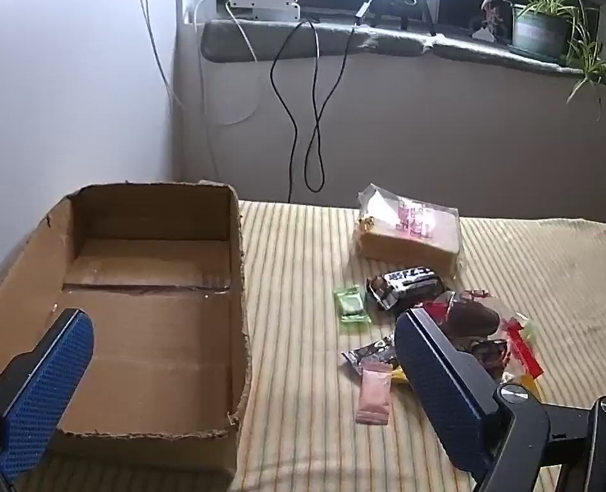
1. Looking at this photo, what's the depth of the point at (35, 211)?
Close to 0.320 m.
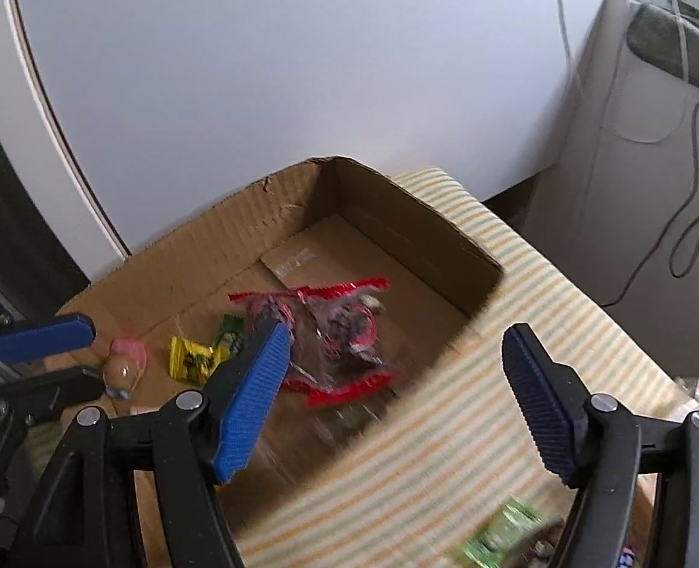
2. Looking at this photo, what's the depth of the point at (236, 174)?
Close to 0.279 m.
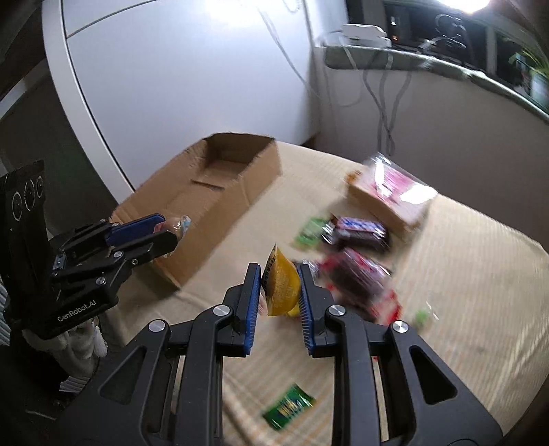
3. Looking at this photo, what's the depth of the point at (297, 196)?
Close to 0.311 m.
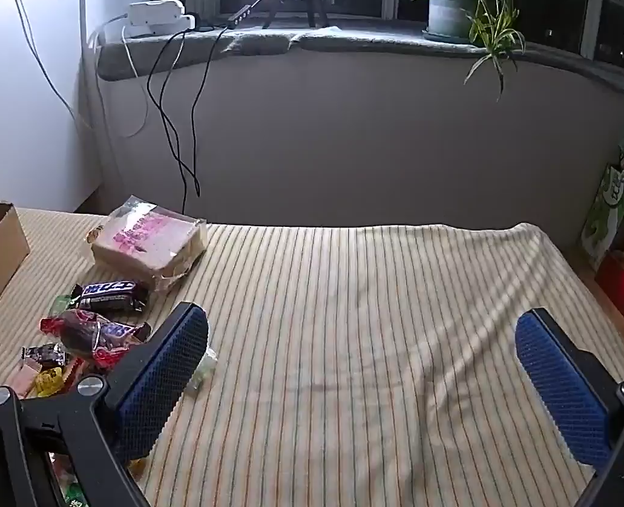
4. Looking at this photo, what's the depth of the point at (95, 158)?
Close to 0.750 m.
